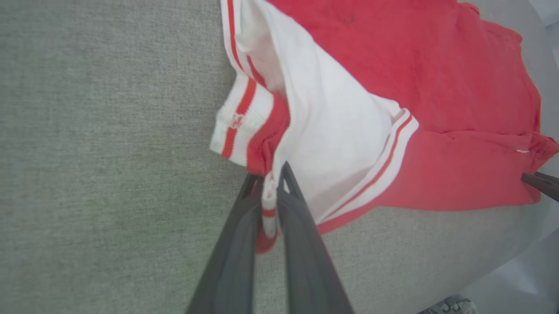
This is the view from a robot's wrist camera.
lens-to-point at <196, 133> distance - 13.0 cm
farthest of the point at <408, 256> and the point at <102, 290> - The point at <408, 256>
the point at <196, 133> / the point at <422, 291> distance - 26.0 cm
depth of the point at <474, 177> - 21.7 cm
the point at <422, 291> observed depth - 20.9 cm
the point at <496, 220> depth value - 24.5 cm
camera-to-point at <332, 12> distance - 17.5 cm
